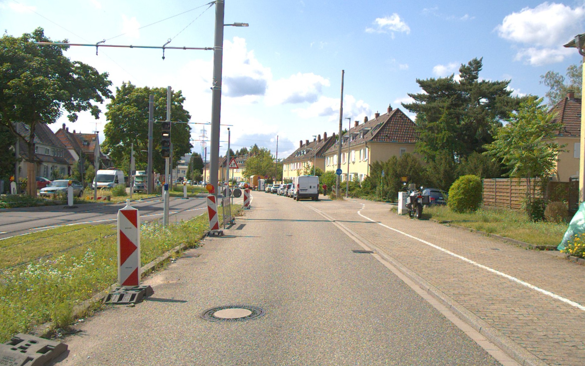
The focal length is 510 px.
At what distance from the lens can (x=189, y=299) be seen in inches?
275

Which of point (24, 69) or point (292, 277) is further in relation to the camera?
point (24, 69)

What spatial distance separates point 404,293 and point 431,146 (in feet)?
154

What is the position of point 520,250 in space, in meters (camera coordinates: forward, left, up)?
(12.00, -5.43, -1.52)

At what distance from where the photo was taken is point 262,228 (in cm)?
1794

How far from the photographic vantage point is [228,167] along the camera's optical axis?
3514cm

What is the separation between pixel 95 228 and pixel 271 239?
7.09 meters

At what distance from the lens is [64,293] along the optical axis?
6753 millimetres

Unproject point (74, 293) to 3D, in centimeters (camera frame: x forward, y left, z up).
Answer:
(692, 295, -142)

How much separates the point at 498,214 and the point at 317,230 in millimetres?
8426

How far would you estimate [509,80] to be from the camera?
54011mm

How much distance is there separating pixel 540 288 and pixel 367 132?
58.0m

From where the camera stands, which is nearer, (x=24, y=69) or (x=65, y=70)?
(x=24, y=69)

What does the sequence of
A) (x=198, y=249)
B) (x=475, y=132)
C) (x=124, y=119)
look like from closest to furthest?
(x=198, y=249) < (x=475, y=132) < (x=124, y=119)

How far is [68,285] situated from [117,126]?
55.3m

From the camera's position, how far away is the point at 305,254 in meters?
11.1

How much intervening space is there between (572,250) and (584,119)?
29.7 feet

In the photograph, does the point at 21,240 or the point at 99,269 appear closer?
the point at 99,269

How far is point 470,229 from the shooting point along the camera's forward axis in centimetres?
1678

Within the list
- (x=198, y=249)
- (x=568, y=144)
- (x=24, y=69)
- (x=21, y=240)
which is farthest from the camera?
(x=24, y=69)

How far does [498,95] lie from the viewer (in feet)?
177

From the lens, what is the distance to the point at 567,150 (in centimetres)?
2006

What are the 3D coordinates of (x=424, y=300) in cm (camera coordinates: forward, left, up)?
(690, -180, -153)
